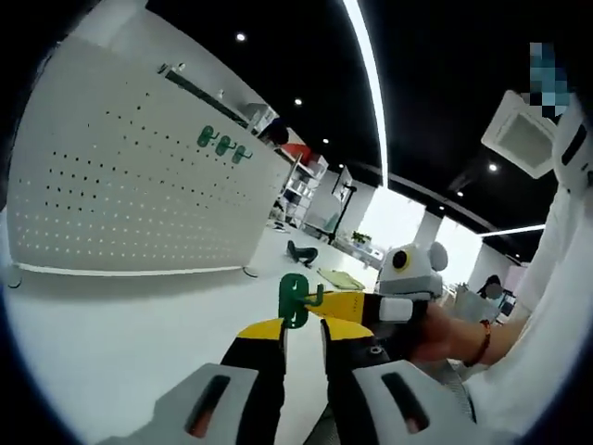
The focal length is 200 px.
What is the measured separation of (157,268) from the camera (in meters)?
0.34

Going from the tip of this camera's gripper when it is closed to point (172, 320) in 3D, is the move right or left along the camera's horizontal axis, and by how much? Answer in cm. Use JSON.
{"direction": "left", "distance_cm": 22.2}

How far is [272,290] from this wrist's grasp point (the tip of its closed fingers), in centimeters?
47.4

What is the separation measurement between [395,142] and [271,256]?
3575 mm

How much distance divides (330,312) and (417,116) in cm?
324.7

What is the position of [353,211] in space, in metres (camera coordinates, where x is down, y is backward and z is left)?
(-0.445, -5.595, -1.533)

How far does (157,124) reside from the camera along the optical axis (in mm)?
230

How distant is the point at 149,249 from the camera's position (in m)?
0.31

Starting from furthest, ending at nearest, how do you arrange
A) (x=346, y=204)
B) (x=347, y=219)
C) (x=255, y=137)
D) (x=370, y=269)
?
(x=347, y=219) > (x=346, y=204) > (x=370, y=269) > (x=255, y=137)

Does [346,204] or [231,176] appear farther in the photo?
[346,204]

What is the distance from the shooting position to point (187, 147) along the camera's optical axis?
30.3 centimetres

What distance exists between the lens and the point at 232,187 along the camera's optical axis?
1.467 feet

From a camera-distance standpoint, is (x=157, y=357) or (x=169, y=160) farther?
(x=169, y=160)

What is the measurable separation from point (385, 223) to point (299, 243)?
177.87 inches

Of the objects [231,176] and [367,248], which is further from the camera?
[367,248]

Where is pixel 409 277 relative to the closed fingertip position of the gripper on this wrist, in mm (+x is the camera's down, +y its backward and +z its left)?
(5, -64, -122)

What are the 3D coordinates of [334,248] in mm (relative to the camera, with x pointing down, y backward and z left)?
(221, -1961, -334)

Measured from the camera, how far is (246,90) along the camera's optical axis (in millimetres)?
2691

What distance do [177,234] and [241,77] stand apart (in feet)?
11.16

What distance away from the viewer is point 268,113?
8.981ft

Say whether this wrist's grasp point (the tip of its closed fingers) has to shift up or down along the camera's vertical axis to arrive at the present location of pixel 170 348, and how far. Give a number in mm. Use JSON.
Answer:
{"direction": "down", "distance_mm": 132}

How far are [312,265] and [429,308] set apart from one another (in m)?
0.89

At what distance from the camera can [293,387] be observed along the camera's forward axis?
240 millimetres

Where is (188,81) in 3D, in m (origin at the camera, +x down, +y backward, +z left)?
(-1.592, -1.426, 1.228)

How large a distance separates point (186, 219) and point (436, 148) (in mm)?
3796

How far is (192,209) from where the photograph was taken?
376mm

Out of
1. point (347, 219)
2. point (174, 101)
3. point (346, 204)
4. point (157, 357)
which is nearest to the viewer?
point (157, 357)
